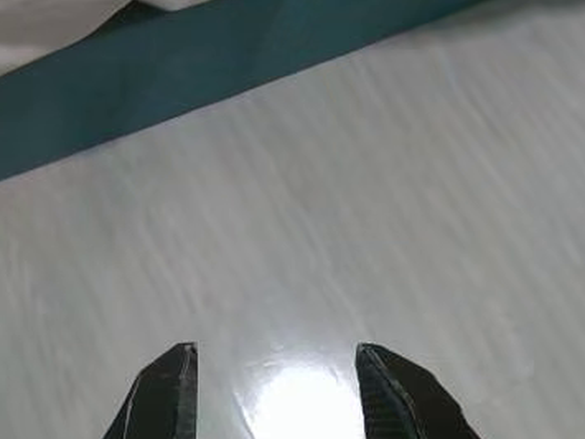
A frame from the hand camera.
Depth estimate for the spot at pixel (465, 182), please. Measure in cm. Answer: 93.4 cm
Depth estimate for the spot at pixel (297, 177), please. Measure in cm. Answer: 89.4 cm
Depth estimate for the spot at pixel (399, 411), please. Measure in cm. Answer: 8.9 cm
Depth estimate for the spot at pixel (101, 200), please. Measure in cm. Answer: 84.3 cm
